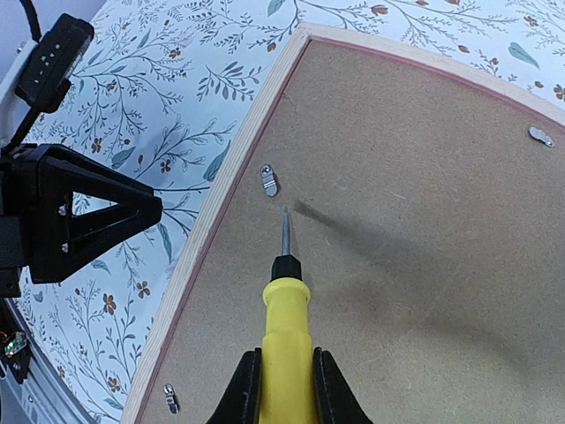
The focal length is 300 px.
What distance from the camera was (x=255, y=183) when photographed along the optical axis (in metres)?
0.197

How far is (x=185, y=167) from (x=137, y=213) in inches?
2.79

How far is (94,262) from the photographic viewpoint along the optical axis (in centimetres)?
24.1

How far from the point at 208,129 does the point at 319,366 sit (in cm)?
20.2

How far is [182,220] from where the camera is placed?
22.2 centimetres

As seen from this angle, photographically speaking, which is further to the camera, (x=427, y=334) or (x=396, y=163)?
(x=396, y=163)

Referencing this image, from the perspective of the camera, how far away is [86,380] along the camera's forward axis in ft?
0.727

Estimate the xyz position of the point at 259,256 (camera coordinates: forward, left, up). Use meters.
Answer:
(0.186, 0.016, -0.029)

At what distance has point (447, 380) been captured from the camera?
140mm

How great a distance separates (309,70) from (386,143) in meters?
0.079

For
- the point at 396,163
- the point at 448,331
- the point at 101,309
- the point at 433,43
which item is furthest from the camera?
the point at 101,309

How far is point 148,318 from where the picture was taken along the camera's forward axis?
0.703 ft

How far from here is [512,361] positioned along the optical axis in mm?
130

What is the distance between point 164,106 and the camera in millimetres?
252

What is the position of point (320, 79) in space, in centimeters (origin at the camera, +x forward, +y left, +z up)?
(19.9, -2.6, 9.3)

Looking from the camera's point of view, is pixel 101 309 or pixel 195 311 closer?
pixel 195 311

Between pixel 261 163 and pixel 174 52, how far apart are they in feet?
0.580
